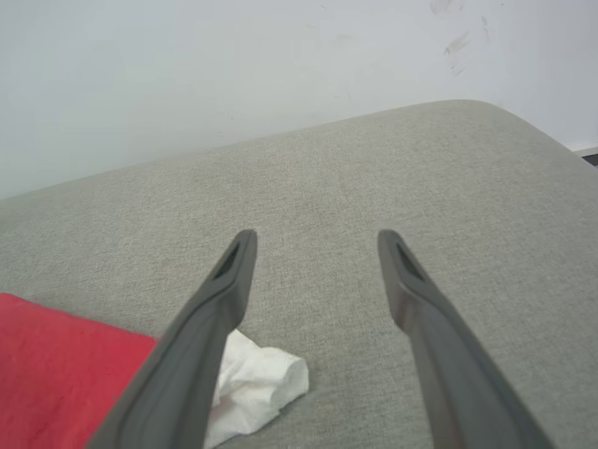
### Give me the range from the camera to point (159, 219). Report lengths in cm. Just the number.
31.8

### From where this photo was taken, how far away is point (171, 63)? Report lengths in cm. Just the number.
52.5

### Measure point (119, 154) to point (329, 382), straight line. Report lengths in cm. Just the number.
63.4

